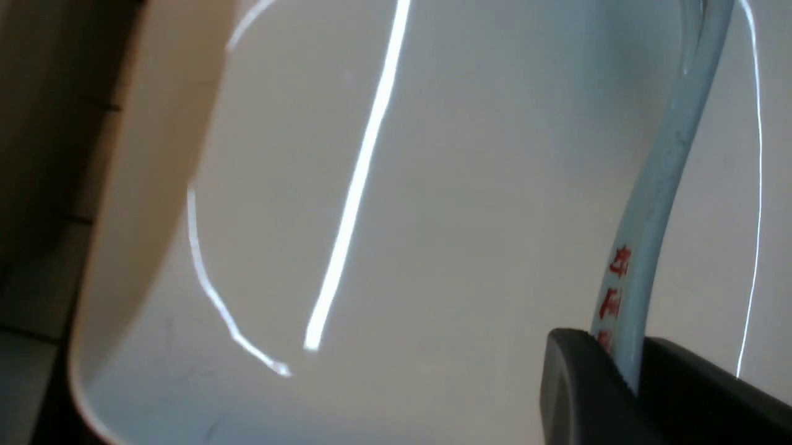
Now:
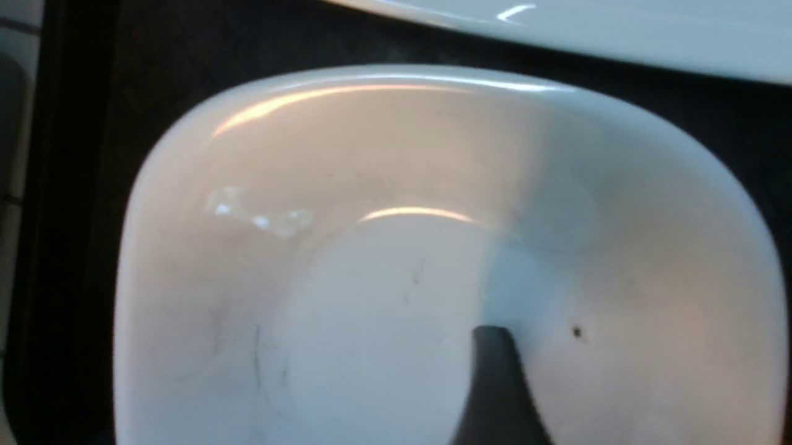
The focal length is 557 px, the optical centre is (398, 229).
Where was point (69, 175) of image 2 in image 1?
out of view
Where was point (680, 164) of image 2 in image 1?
out of view
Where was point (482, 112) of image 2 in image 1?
out of view
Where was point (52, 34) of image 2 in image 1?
out of view
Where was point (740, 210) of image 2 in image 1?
out of view
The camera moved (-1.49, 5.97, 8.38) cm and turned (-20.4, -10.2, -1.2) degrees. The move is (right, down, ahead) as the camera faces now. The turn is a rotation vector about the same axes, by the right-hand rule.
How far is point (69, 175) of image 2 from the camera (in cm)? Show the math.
In image 1: out of view, so can't triangulate
Estimated depth ≈ 14.4 cm
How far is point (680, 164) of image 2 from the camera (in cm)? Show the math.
In image 1: out of view, so can't triangulate
Estimated depth ≈ 9.4 cm
